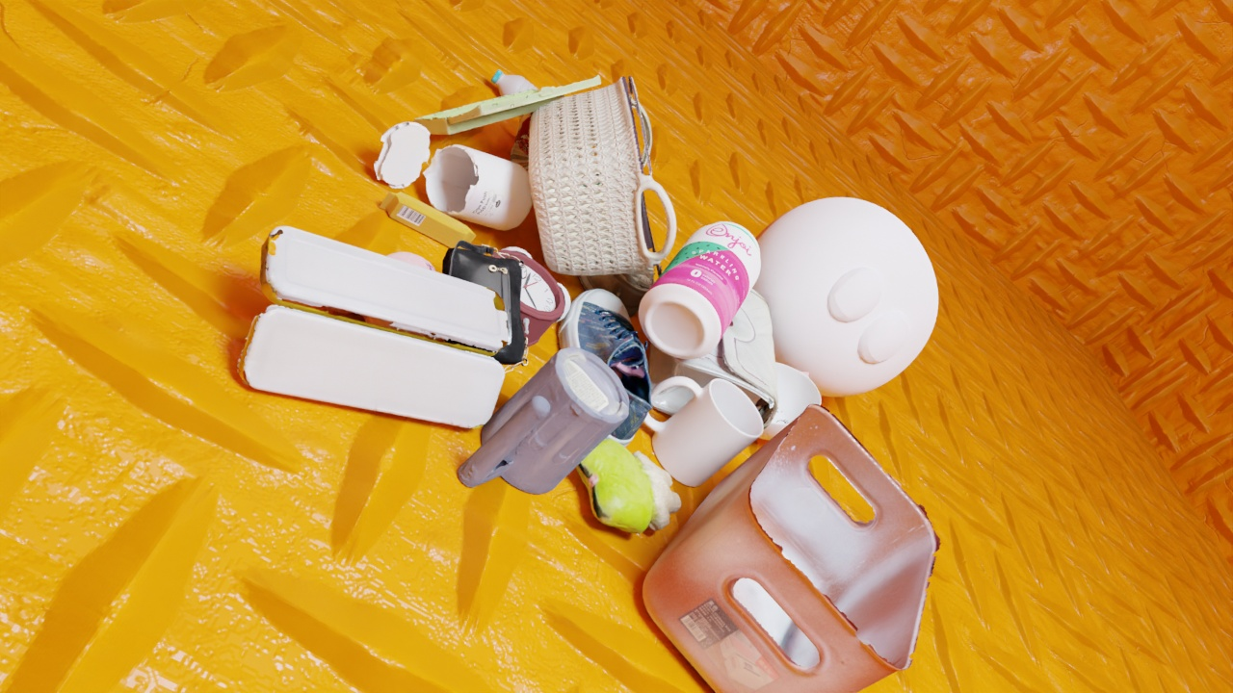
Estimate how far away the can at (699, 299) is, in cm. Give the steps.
Edges: (739, 224), (661, 351)
True span ~ 15.8 cm
Span in pixels = sqrt((739 - 661)**2 + (351 - 224)**2) = 149 px
Focal length ~ 880 px
Distance from the camera = focal length * true span / span in pixels = 880 * 15.8 / 149 = 93.3 cm
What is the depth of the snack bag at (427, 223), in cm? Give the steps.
Edges: (384, 197), (472, 241)
True span ~ 9.9 cm
Span in pixels = sqrt((472 - 384)**2 + (241 - 197)**2) = 98 px
Distance from the camera = focal length * true span / span in pixels = 880 * 9.9 / 98 = 88.9 cm
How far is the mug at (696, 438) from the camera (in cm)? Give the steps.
Edges: (659, 462), (744, 392)
True span ~ 11.3 cm
Span in pixels = sqrt((744 - 659)**2 + (462 - 392)**2) = 110 px
Distance from the camera = focal length * true span / span in pixels = 880 * 11.3 / 110 = 90.4 cm
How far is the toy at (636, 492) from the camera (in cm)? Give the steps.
Edges: (583, 459), (668, 523)
True span ~ 9.8 cm
Span in pixels = sqrt((668 - 583)**2 + (523 - 459)**2) = 106 px
Distance from the camera = focal length * true span / span in pixels = 880 * 9.8 / 106 = 81.4 cm
